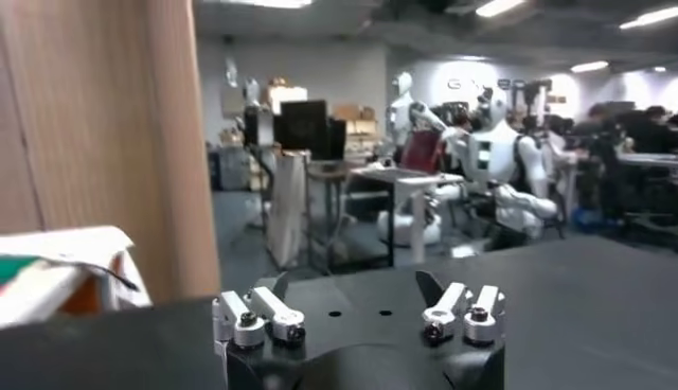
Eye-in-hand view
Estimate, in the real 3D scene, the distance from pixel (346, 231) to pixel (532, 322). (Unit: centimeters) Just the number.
317.2
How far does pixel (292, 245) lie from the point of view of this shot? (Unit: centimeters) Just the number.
261.4
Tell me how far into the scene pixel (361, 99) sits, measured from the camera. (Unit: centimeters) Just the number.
720.4
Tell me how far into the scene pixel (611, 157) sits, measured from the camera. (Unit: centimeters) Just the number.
289.4
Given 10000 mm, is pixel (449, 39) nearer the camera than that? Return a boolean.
True
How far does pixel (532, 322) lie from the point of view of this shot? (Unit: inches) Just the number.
18.9
